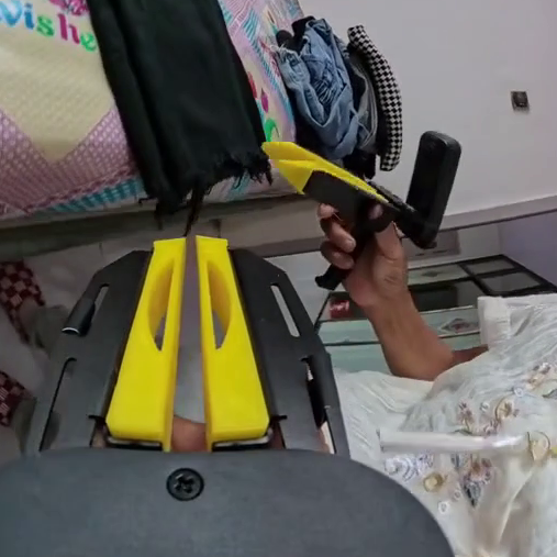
> In terms of depth, which comes first from the camera: pixel (289, 431) or pixel (123, 154)?
Pixel (289, 431) is closer.
> Judge whether pixel (248, 426) lies more than 9 centimeters away from the camera. (Y/N)
N
> how far between pixel (158, 64) and pixel (289, 431)
[cm]
approx 26.9 centimeters
